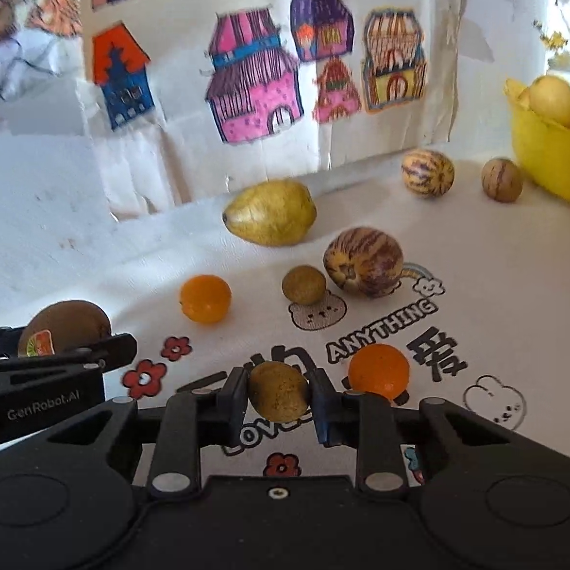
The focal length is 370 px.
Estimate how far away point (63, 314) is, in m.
0.186
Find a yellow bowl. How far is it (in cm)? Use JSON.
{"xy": [566, 169], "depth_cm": 27.1}
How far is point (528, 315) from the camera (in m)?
0.219
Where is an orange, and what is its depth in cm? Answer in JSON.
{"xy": [379, 370], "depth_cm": 18.3}
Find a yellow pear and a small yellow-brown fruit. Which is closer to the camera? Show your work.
Yellow pear: pixel (271, 212), depth: about 26.7 cm
Small yellow-brown fruit: pixel (278, 389), depth: about 13.0 cm
Comparison: 13.0 < 26.7
Answer: small yellow-brown fruit
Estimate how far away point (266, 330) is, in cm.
24.0
